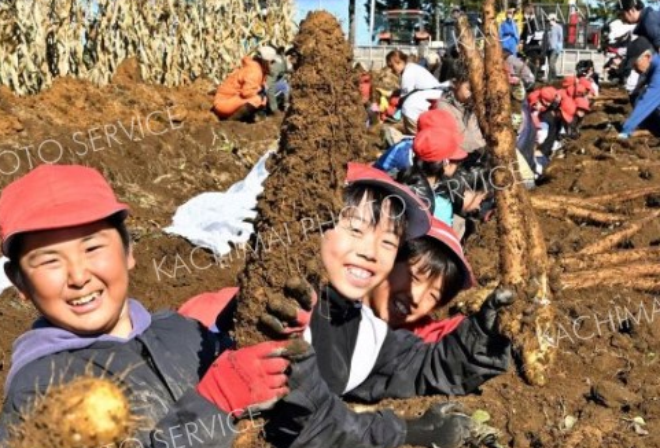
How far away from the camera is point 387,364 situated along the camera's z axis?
294cm

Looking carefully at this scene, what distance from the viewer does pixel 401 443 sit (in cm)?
281

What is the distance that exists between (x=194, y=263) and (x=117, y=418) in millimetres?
4955

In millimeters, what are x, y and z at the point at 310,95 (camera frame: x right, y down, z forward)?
(-42, -281, 1828)

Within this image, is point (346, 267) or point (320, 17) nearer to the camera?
point (320, 17)

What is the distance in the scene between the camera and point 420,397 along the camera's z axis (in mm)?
3493

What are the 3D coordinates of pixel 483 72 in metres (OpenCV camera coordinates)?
(0.74, -0.73, 3.98)

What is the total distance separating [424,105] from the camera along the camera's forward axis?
8.20 metres

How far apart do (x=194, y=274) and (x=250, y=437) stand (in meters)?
4.13

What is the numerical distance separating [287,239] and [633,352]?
2.97 metres

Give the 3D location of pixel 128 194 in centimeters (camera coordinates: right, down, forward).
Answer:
(-182, -27, 754)

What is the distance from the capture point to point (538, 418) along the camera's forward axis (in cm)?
352

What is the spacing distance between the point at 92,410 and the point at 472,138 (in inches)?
206

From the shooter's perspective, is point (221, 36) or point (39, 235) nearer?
point (39, 235)

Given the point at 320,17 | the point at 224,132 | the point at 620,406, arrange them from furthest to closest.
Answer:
the point at 224,132, the point at 620,406, the point at 320,17

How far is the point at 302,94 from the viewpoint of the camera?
1.84 meters

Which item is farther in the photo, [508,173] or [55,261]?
[508,173]

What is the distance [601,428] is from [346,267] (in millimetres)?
1362

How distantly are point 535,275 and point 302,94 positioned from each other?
7.68 feet

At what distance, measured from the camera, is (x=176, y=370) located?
198cm

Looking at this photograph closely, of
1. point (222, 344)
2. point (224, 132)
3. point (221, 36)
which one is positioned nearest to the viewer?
point (222, 344)

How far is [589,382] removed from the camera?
12.8 ft

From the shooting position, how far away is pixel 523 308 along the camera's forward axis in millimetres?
3680
